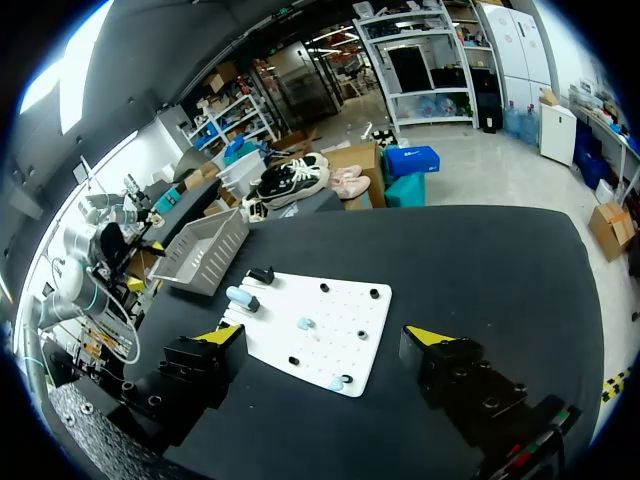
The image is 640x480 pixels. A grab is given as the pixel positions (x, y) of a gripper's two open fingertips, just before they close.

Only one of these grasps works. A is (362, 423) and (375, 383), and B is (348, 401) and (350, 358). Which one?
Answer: B

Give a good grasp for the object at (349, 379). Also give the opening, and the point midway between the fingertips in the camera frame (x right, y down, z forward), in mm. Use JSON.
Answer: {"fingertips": [[341, 399], [355, 360]], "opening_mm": 53, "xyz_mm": [29, 154, 218]}

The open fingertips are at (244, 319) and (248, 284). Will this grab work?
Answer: Yes

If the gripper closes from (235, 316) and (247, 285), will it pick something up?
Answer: Yes

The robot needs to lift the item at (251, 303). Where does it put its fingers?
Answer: [[240, 312], [250, 290]]

